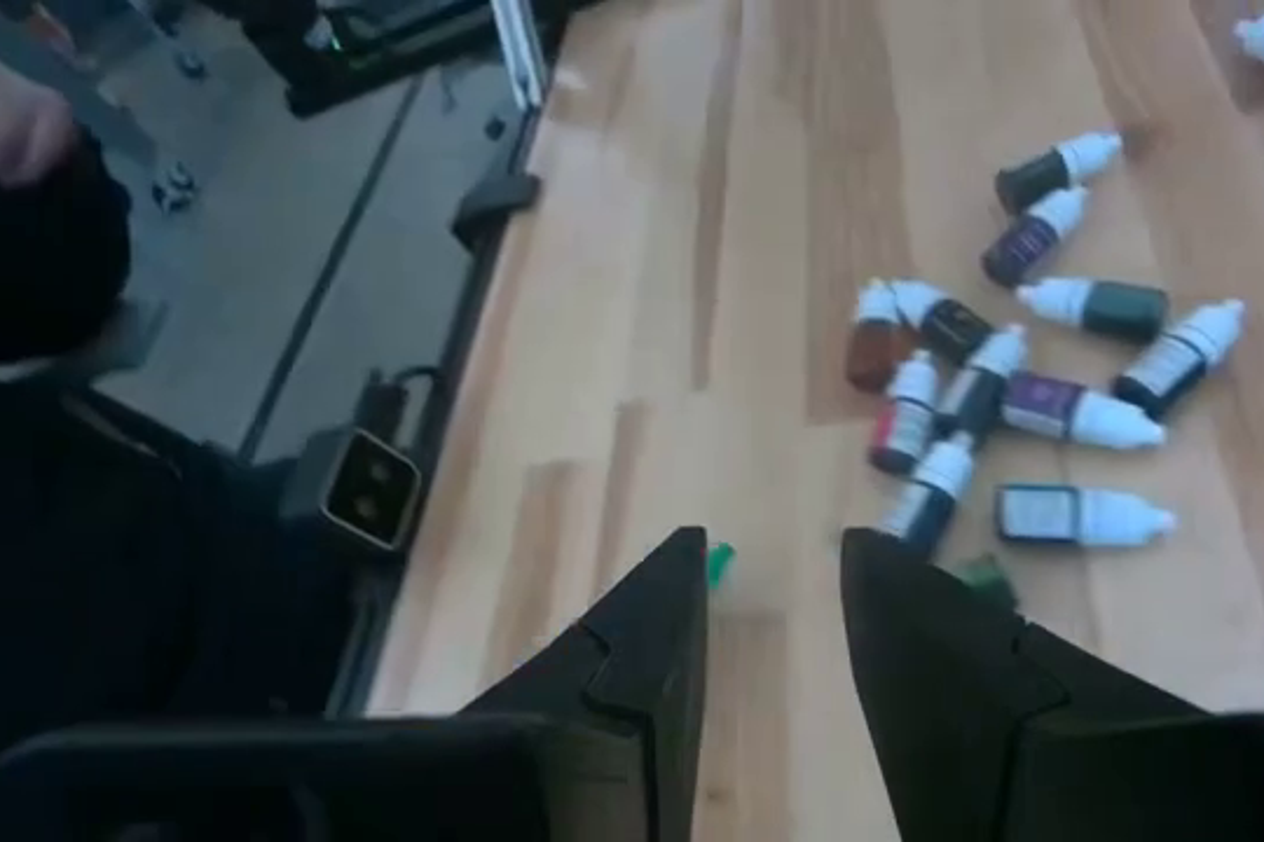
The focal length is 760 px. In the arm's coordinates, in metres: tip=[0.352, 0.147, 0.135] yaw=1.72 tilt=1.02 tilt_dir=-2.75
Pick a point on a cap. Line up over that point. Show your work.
Cap: at (1056, 295)
Where the gripper would land: (921, 763)
Error right in the image ≈ 0.073 m
Error up in the image ≈ 0.146 m
Image right, in the arm's axes = (cos(yaw), sin(yaw)) = (cos(1.72), sin(1.72)) = (-0.149, 0.989)
Image up, in the arm's axes = (-sin(yaw), cos(yaw)) = (-0.989, -0.149)
Move = error right × image right + error up × image up = 0.073 × (-0.149, 0.989) + 0.146 × (-0.989, -0.149) = (-0.155, 0.050) m
Target = tip + move = (0.352, 0.147) + (-0.155, 0.050) = (0.197, 0.197) m
Length of the move = √((-0.155)² + 0.050²) = 0.163 m
Already lined up (within 0.02 m)? 0.163 ≥ 0.02, so no
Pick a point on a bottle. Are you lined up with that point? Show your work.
Bottle: at (1192, 347)
Where the gripper would land: (921, 763)
Error right in the image ≈ 0.106 m
Error up in the image ≈ 0.112 m
Image right, in the arm's axes = (cos(yaw), sin(yaw)) = (cos(1.72), sin(1.72)) = (-0.149, 0.989)
Image up, in the arm's axes = (-sin(yaw), cos(yaw)) = (-0.989, -0.149)
Move = error right × image right + error up × image up = 0.106 × (-0.149, 0.989) + 0.112 × (-0.989, -0.149) = (-0.127, 0.088) m
Target = tip + move = (0.352, 0.147) + (-0.127, 0.088) = (0.225, 0.235) m
Length of the move = √((-0.127)² + 0.088²) = 0.155 m
Lined up (within 0.02 m)? 0.155 ≥ 0.02, so no
